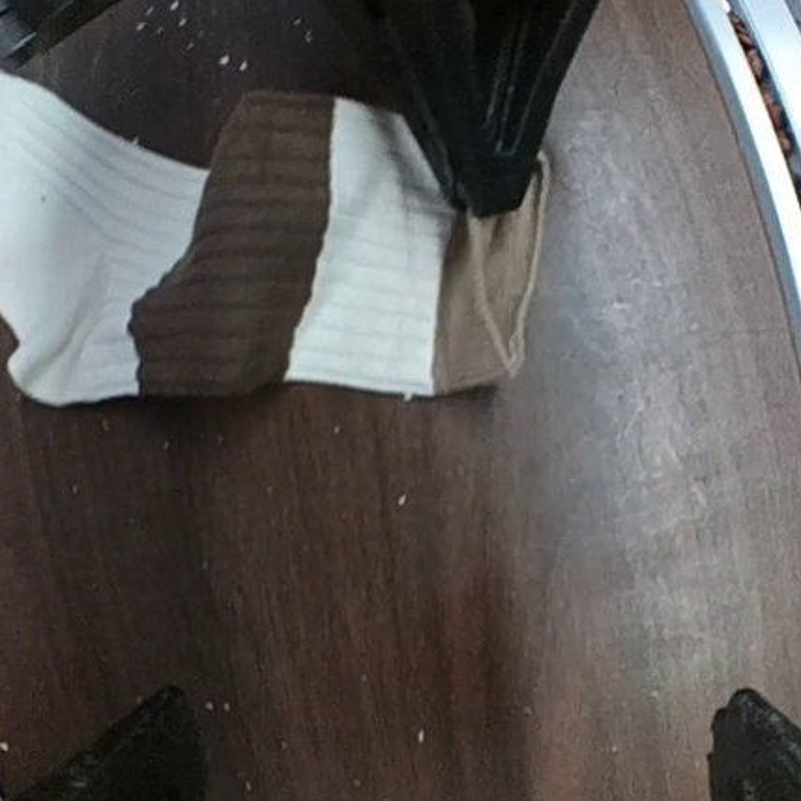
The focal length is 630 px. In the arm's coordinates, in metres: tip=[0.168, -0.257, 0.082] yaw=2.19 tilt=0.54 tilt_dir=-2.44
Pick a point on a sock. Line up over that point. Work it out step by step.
Sock: at (311, 259)
Where the gripper would land: (469, 628)
Offset right in the picture ~ -0.043 m
Offset up in the picture ~ 0.100 m
Picture right, in the arm's axes = (cos(yaw), sin(yaw)) = (cos(2.19), sin(2.19)) = (-0.580, 0.814)
Picture up, in the arm's axes = (-sin(yaw), cos(yaw)) = (-0.814, -0.580)
Move = offset right * picture right + offset up * picture up = -0.043 * (-0.580, 0.814) + 0.100 * (-0.814, -0.580) = (-0.056, -0.093) m
New position = tip + move = (0.168, -0.257) + (-0.056, -0.093) = (0.112, -0.350) m
Length of the move = sqrt((-0.056)**2 + (-0.093)**2) = 0.109 m
Lined up before moving (within 0.02 m)? 0.109 >= 0.02, so no
